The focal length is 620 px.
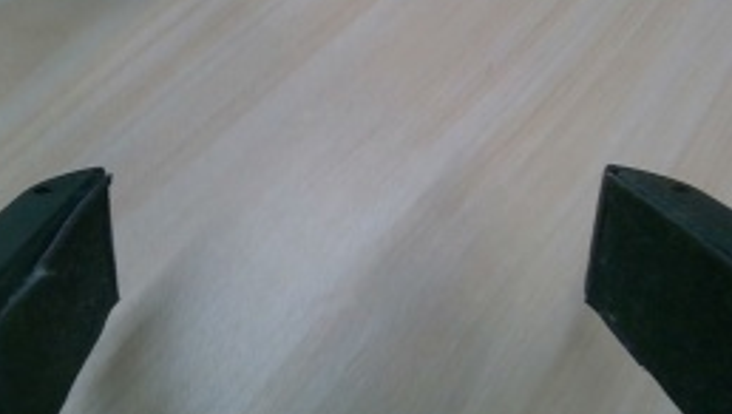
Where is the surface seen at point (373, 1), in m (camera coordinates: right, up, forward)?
(0.002, 0.055, 0.163)

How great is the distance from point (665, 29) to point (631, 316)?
0.364 feet

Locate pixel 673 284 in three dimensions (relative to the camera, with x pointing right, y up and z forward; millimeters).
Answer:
(38, -10, 83)

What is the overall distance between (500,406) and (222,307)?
5.5 centimetres

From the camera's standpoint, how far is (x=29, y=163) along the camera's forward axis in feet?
0.413

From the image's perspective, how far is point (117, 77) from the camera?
5.50 inches

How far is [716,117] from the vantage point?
0.525 feet

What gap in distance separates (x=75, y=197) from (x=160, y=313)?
40mm

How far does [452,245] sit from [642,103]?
2.59 inches

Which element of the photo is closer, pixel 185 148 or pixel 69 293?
pixel 69 293

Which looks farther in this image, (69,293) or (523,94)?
(523,94)

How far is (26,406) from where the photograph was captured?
0.068 m

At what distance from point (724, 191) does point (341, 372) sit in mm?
98

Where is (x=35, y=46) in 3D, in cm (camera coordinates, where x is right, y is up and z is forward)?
(-8.1, 3.9, 14.0)

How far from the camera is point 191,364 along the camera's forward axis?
11.3 centimetres

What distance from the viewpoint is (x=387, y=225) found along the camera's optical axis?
13.3 cm

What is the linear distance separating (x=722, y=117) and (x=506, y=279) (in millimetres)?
75

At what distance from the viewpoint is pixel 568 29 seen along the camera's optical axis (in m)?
0.168

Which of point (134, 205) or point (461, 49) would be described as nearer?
point (134, 205)

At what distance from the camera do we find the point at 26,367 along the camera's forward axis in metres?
0.067

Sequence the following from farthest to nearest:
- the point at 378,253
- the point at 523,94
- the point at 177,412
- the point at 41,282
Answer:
the point at 523,94 → the point at 378,253 → the point at 177,412 → the point at 41,282

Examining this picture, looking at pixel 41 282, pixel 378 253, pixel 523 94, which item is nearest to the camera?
pixel 41 282

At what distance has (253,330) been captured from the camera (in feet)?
0.387
